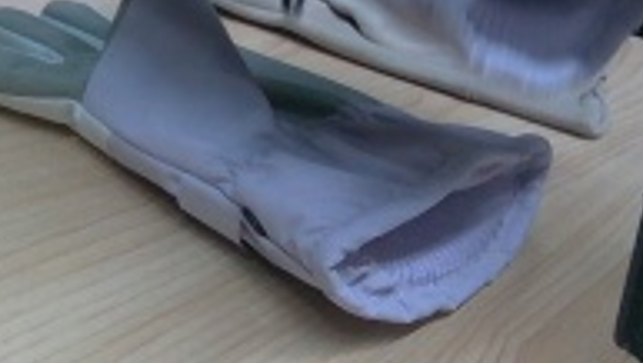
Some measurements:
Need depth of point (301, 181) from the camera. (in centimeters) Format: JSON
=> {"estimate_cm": 23.2}
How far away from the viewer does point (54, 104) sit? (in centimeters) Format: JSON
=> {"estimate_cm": 27.2}
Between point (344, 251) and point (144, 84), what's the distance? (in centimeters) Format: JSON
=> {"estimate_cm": 11.1}
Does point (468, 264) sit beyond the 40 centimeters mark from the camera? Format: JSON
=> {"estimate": false}
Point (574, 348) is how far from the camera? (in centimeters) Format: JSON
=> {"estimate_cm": 21.5}
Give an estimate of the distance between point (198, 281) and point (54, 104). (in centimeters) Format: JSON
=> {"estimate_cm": 10.9}
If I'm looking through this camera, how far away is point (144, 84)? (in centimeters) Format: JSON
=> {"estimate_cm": 26.0}
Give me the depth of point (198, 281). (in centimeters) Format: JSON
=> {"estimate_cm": 21.1}
